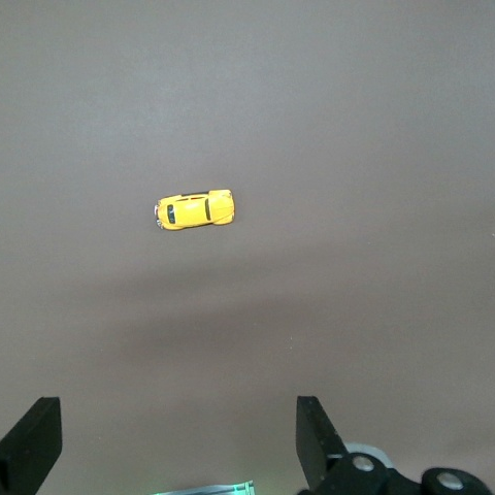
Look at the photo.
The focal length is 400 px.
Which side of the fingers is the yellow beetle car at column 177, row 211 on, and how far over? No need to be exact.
left: 3 cm
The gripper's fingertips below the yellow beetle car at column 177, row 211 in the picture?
yes
